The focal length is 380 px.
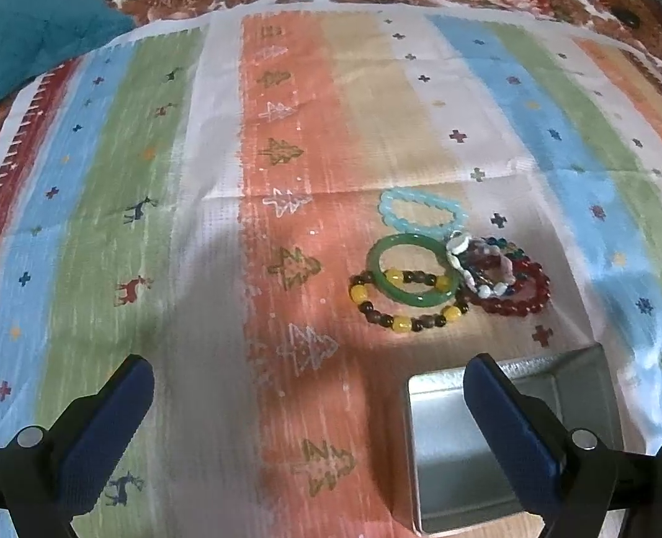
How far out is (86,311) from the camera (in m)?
0.271

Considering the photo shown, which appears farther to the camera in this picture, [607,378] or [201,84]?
[201,84]

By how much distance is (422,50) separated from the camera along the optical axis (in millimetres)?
472

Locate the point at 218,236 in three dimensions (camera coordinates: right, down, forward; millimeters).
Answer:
(-93, -27, 307)

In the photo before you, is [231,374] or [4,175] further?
[4,175]

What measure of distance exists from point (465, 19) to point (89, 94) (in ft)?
2.101

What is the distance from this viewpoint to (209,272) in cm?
29.1

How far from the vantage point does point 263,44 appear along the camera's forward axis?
0.466m

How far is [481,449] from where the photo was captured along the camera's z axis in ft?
0.745

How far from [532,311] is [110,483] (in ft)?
1.130

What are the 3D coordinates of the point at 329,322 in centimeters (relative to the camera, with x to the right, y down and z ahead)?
(-0.1, 3.8, 27.3)

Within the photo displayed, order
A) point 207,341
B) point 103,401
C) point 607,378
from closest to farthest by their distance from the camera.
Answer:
point 103,401
point 607,378
point 207,341

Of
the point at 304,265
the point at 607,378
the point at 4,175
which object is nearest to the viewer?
the point at 607,378

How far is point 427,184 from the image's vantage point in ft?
1.138

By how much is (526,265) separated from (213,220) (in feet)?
0.898

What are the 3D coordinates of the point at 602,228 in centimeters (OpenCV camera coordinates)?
(28.7, -3.9, 32.6)

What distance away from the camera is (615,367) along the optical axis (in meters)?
0.243

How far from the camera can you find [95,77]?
44.9cm

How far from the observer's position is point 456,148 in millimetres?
371

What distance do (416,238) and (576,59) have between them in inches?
22.14

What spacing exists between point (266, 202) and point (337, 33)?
338mm

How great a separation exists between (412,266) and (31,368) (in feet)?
1.092

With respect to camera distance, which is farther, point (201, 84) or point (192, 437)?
point (201, 84)
